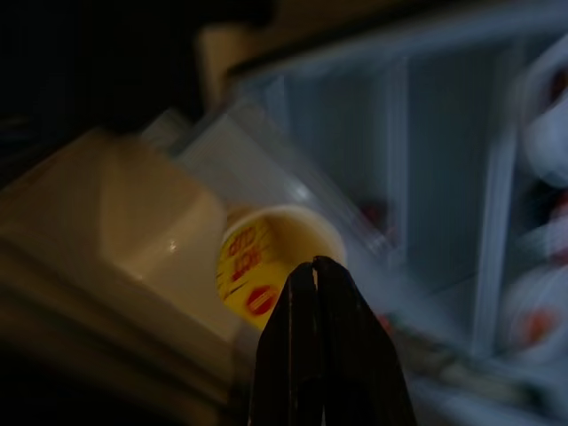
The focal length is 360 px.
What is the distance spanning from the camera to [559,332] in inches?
17.96

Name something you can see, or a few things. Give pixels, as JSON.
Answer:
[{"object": "yellow cup", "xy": [265, 267]}]

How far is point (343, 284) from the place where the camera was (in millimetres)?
90

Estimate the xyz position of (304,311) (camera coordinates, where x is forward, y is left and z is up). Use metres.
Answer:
(0.081, -0.004, -0.023)

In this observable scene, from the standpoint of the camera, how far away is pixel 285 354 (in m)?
0.072

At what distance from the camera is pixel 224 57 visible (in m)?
0.871

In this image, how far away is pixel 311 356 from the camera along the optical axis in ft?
0.234

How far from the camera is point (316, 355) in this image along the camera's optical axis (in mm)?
72

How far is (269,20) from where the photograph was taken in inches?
34.97

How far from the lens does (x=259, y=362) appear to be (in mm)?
72
